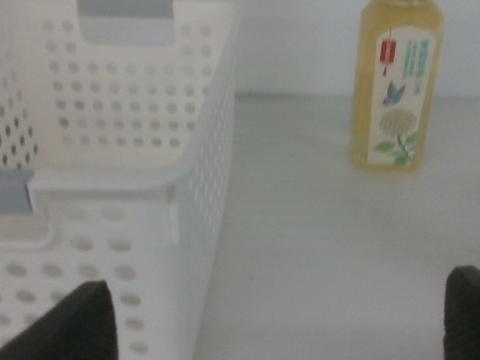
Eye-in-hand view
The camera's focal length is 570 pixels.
What forward advance puts the fingertips level with the dustbin located at column 56, row 181 in millimetres?
Answer:
89 millimeters from the fingertips.
The gripper needs to line up with the dustbin located at column 56, row 181; what side-to-side move does that take in millimetres?
Answer:
I'd say 80 millimeters left.
